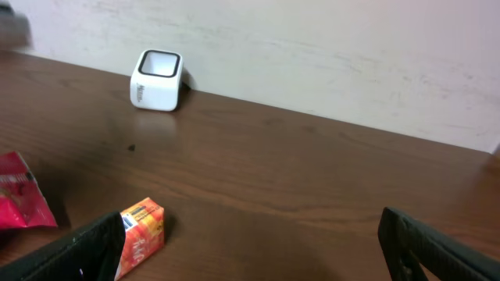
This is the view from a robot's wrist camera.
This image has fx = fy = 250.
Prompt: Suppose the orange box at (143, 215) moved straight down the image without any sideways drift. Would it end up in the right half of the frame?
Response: no

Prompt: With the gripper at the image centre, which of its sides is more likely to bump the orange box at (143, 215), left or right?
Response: left

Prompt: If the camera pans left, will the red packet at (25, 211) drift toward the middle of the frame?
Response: yes

